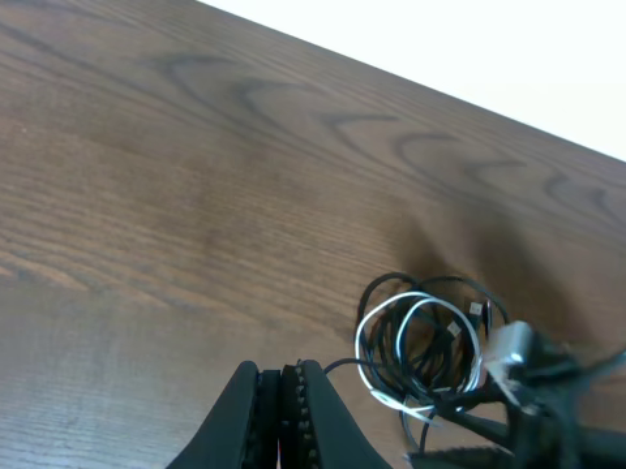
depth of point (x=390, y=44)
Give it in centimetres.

51.9 centimetres

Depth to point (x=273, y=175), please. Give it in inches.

18.2 inches

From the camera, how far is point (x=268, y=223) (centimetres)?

44.5 centimetres

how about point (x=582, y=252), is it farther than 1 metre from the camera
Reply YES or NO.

NO

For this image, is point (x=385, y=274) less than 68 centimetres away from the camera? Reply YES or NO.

YES

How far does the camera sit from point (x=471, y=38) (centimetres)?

49.8 centimetres

